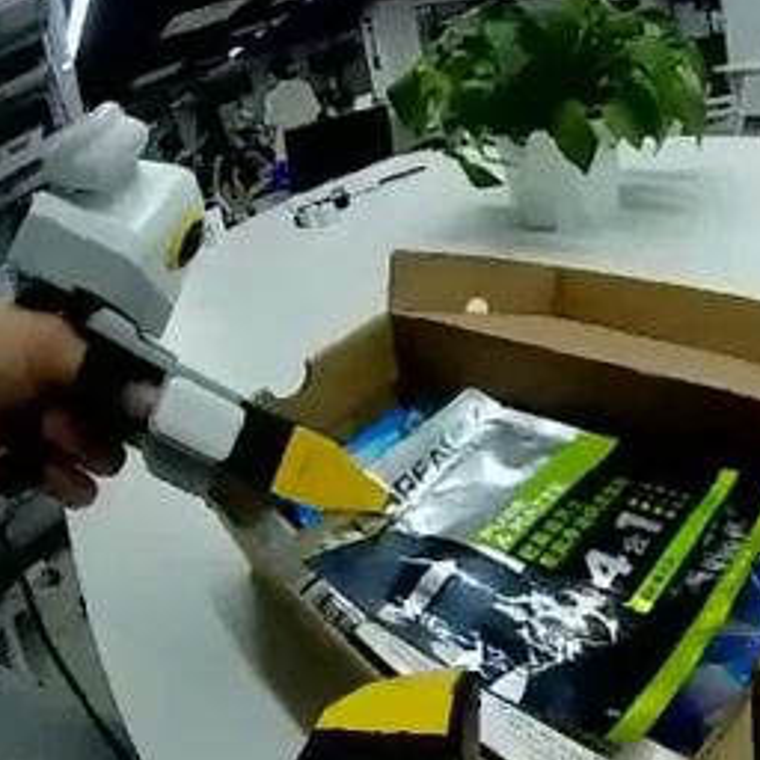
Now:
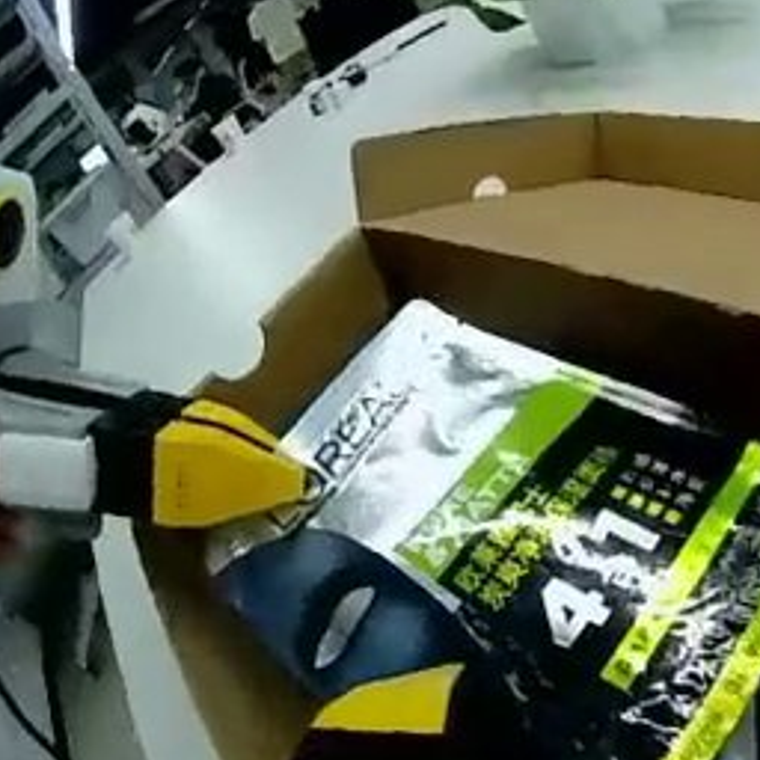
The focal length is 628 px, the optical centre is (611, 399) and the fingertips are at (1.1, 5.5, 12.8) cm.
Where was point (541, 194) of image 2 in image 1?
[514, 318]
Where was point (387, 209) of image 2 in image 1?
[407, 304]
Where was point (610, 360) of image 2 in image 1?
[600, 421]
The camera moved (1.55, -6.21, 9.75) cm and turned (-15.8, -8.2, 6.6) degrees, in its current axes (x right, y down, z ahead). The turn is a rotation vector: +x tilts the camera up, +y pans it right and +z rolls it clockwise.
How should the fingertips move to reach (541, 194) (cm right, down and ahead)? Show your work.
Same point in image 1: (514, 318)
Lens distortion: too large to triangulate
Estimated depth ≈ 29.6 cm
Right of the camera ≈ -3.4 cm
Down from the camera ≈ -10.1 cm
Offset = (right, down, depth) - fingertips = (-3.4, -10.1, 29.6) - (1.1, 5.5, 12.8) = (-4.5, -15.6, 16.8) cm
Between the fingers? no
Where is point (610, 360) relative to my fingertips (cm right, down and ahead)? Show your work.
Same point in image 1: (600, 421)
Lens distortion: small
Without the rotation = (600, 421) rotated by (15.8, 8.2, -6.6) degrees = (684, 240)
Parallax in y = 240 - 360 = -120 px
Pixels from centre = 240 - 399 = -159 px
Depth = (focal length × move down - pixels from centre × move ahead) / parallax = (628 × (-6.21) - (-159) × 9.75) / (-120) = (-3899.88 - (-1550.25)) / (-120) = -2349.63 / (-120) = 19.6 cm
Right of the camera = (x - centre x) × depth / focal length = (610 - 611) × 19.6 / 628 = 0.0 cm
Down from the camera = (y - centre y) × depth / focal length = (360 - 399) × 19.6 / 628 = -1.2 cm
Offset = (right, down, depth) - fingertips = (0.0, -1.2, 19.6) - (1.1, 5.5, 12.8) = (-1.1, -6.7, 6.8) cm
Between the fingers? no
